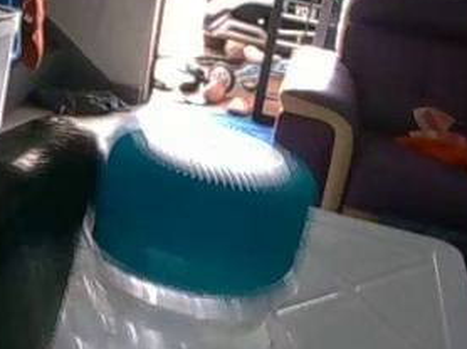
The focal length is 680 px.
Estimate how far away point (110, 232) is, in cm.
9.7
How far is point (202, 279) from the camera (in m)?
0.096
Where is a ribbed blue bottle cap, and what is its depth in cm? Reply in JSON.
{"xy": [204, 203], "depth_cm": 9.7}
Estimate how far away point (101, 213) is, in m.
0.096
